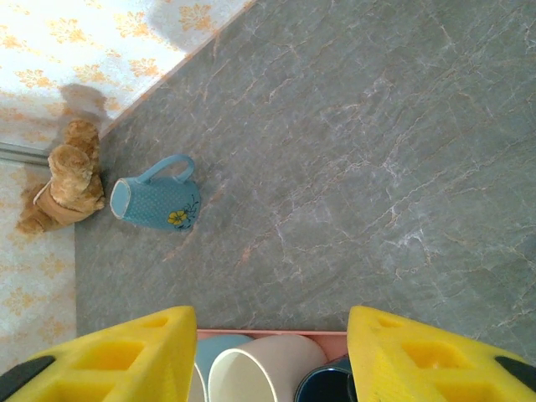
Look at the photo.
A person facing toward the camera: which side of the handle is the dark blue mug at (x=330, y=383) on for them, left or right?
left

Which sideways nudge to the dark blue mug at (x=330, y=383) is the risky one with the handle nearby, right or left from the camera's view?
left

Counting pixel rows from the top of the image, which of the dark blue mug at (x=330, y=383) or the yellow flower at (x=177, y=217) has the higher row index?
the dark blue mug

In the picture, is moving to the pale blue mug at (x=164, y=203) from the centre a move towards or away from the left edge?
towards

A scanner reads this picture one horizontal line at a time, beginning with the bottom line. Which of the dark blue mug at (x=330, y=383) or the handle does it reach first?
the dark blue mug

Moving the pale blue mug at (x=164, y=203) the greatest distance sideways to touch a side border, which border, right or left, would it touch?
right

